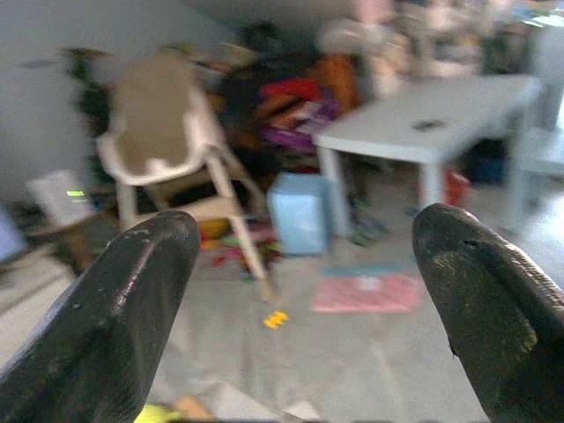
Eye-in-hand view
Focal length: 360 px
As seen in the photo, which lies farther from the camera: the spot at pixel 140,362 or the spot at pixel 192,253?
The spot at pixel 192,253.
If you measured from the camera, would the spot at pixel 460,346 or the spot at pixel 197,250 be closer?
The spot at pixel 460,346.
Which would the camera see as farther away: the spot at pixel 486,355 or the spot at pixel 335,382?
The spot at pixel 335,382.
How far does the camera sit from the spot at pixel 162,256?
Approx. 0.077 meters.
